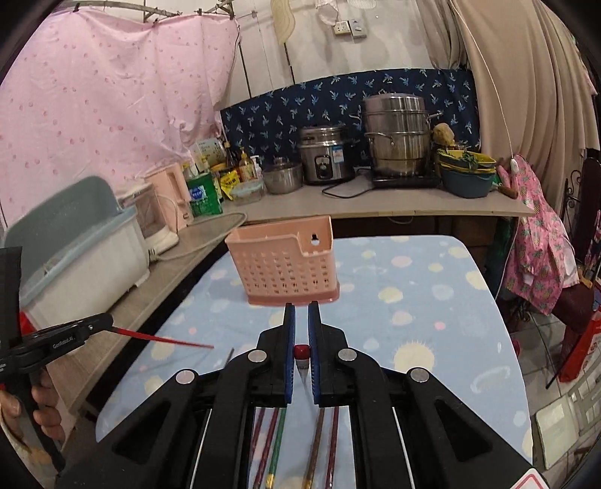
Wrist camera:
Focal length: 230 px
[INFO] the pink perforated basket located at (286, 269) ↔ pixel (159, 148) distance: 0.85 metres
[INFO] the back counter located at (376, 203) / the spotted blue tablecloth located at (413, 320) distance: 0.48 metres
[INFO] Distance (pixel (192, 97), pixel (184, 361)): 1.19 metres
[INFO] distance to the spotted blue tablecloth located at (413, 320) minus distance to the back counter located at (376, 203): -0.39 metres
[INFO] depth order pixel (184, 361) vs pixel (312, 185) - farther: pixel (312, 185)
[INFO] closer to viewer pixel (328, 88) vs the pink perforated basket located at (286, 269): the pink perforated basket located at (286, 269)
